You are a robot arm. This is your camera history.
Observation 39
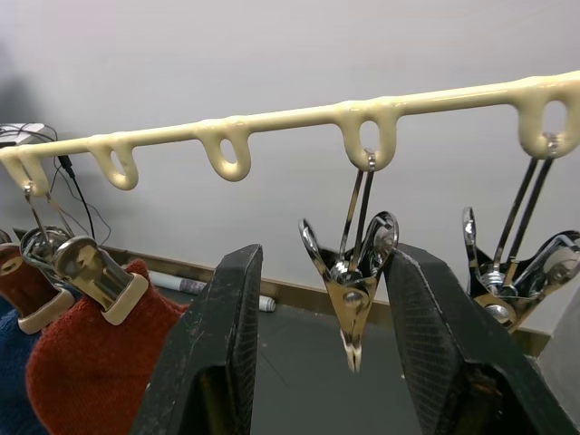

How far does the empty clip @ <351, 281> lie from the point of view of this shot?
11.6 cm
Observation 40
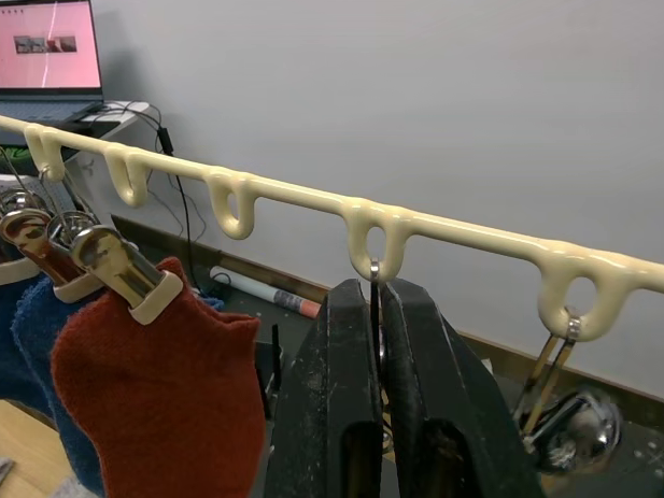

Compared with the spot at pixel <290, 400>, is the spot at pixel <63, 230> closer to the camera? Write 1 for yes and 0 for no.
0
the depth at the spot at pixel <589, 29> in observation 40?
64.7 cm
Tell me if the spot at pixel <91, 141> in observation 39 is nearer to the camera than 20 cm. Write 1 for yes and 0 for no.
1
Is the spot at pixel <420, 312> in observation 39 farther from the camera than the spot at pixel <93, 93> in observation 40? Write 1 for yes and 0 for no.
0
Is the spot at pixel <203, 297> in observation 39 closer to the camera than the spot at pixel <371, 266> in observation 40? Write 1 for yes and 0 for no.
1
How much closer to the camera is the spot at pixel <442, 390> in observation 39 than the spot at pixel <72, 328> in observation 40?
6.3 cm
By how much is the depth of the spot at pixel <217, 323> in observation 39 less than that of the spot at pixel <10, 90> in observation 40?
102.0 cm
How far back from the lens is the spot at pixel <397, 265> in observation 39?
9.2 cm
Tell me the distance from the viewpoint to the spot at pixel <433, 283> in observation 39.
7.5 cm
